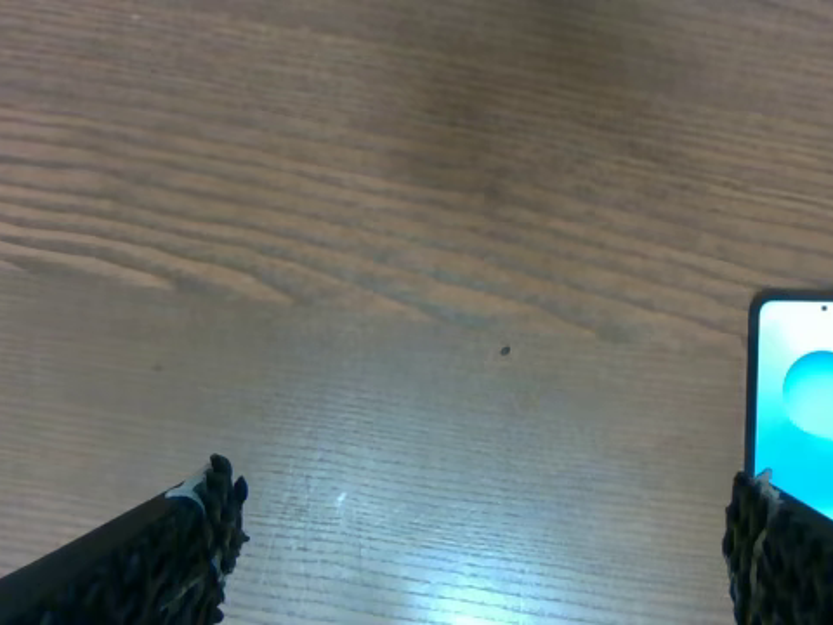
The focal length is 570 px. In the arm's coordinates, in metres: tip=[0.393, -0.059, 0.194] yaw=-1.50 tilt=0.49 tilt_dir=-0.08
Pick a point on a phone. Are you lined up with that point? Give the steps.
Phone: at (821, 330)
Going straight down, the gripper lands at: (455, 387)
Offset right in the image ≈ 0.194 m
Offset up in the image ≈ 0.032 m
Image right, in the arm's axes = (cos(yaw), sin(yaw)) = (cos(-1.50), sin(-1.50)) = (0.071, -0.997)
Image up, in the arm's axes = (-sin(yaw), cos(yaw)) = (0.997, 0.071)
Move = offset right · image right + offset up · image up = 0.194 · (0.071, -0.997) + 0.032 · (0.997, 0.071) = (0.046, -0.191) m
New position = tip + move = (0.393, -0.059) + (0.046, -0.191) = (0.439, -0.250) m
Distance to move = √(0.046² + (-0.191)²) = 0.196 m
Lined up (within 0.02 m)? 0.196 ≥ 0.02, so no
